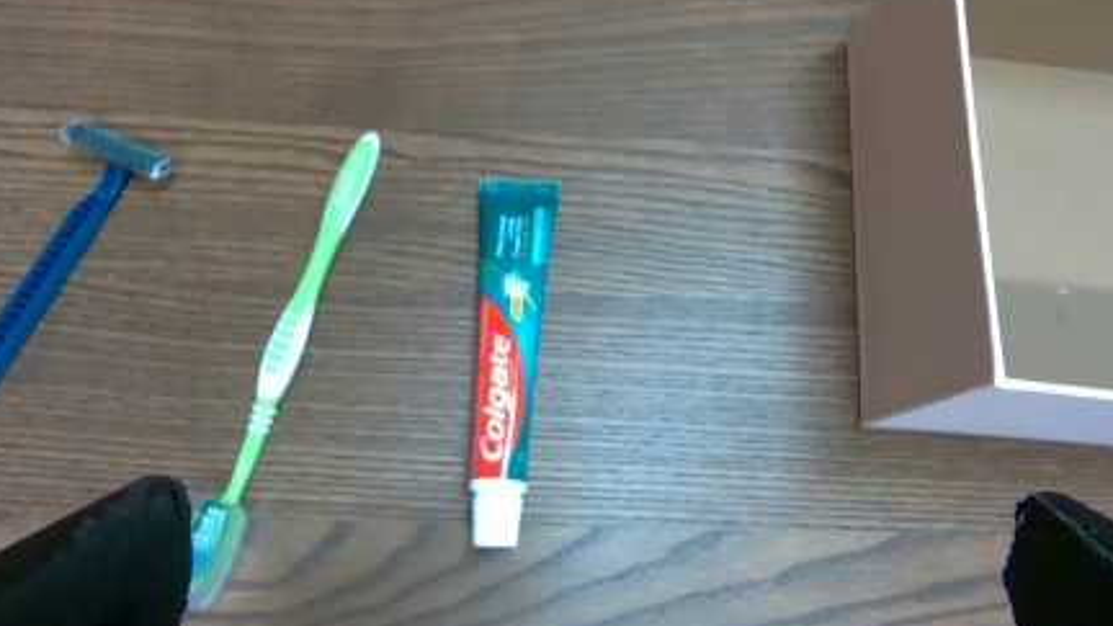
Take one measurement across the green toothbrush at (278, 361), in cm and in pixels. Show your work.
Real span ≈ 18.5 cm
Edges: (190, 608), (358, 140)
Span in the image = √((358 - 190)² + (608 - 140)²) = 497 px
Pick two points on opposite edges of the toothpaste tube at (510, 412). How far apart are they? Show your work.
Real span ≈ 14.3 cm
Edges: (506, 548), (519, 185)
Span in the image = √((519 - 506)² + (548 - 185)²) = 363 px
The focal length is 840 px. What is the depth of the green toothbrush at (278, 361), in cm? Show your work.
Depth = focal length × real span / span in the image = 840 × 18.5 / 497 = 31.3 cm
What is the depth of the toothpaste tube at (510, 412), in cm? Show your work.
Depth = focal length × real span / span in the image = 840 × 14.3 / 363 = 33.1 cm
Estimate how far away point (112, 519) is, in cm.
8.1
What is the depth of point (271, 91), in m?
0.366
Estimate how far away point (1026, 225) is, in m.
0.379
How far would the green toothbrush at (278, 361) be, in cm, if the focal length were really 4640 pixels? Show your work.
Depth = focal length × real span / span in the image = 4640 × 18.5 / 497 = 172.7 cm
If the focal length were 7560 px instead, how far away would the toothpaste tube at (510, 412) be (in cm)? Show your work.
Depth = focal length × real span / span in the image = 7560 × 14.3 / 363 = 297.8 cm
